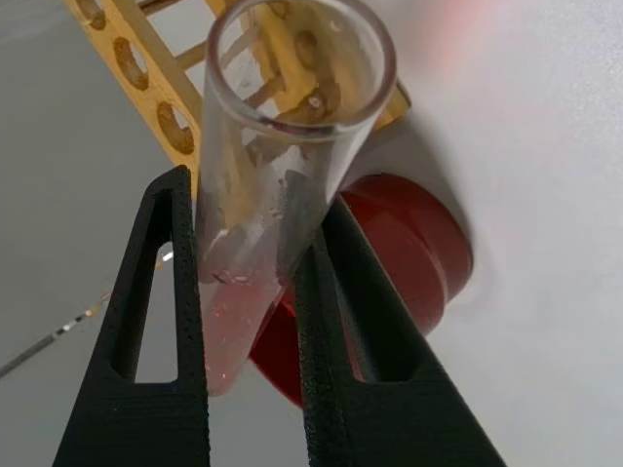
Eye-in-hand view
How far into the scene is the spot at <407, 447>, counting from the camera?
It's roughly 76 mm from the lens.
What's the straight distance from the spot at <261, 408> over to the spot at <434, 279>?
221 mm or so.
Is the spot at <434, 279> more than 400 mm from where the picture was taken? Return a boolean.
false
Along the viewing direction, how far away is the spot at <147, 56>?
It's roughly 215 mm from the lens.
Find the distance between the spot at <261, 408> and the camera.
That's 451 mm.
